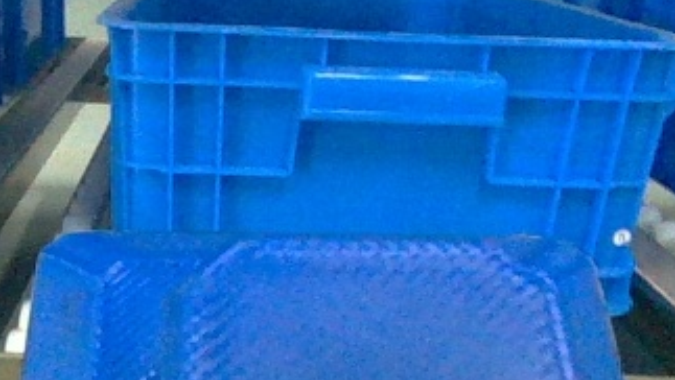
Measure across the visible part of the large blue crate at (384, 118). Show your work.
Actual span ~ 29.4 cm
Edge pixels: (111, 74), (649, 162)
Span in the image = sqrt((649 - 111)**2 + (162 - 74)**2) = 545 px
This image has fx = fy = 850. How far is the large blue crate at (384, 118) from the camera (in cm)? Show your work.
Depth = focal length * actual span / span in the image = 850 * 29.4 / 545 = 45.9 cm
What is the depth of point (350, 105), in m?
0.422
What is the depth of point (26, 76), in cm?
104.3
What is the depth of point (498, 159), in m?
0.451
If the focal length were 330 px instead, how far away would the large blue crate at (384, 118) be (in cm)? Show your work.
Depth = focal length * actual span / span in the image = 330 * 29.4 / 545 = 17.8 cm
